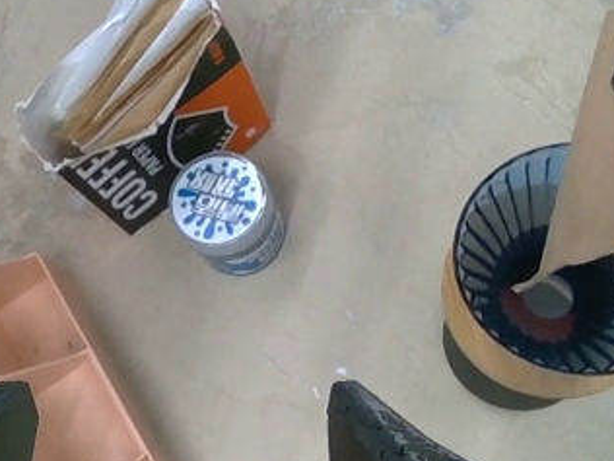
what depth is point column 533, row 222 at The camera is 14.2 inches from point column 533, row 222.
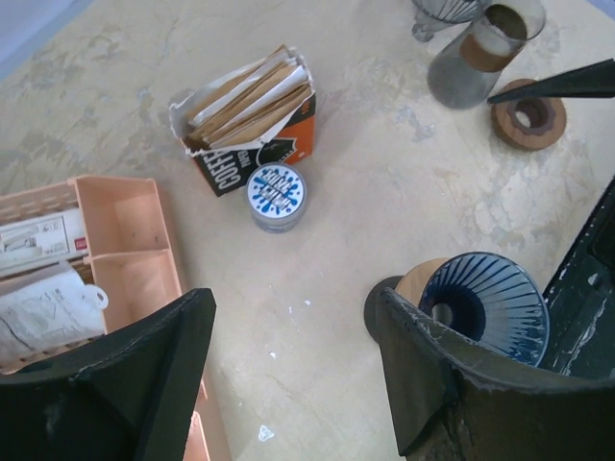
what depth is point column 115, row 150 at The camera is 18.1 inches from point column 115, row 150.
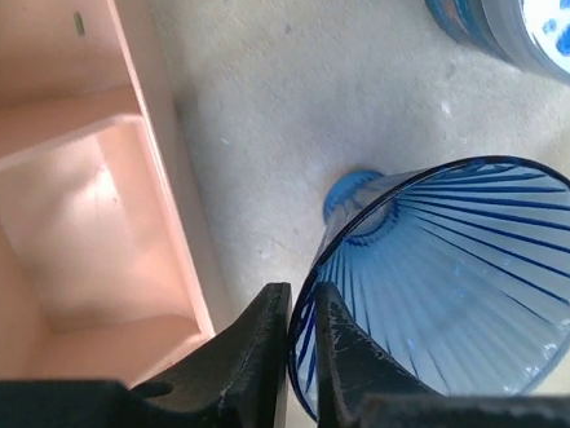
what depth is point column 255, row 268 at The camera is 8.6 inches from point column 255, row 268.
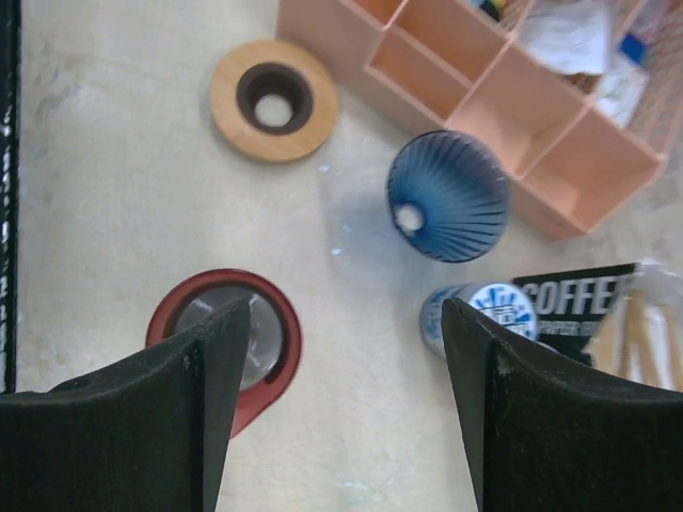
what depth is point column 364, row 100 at The camera is 14.7 inches from point column 364, row 100.
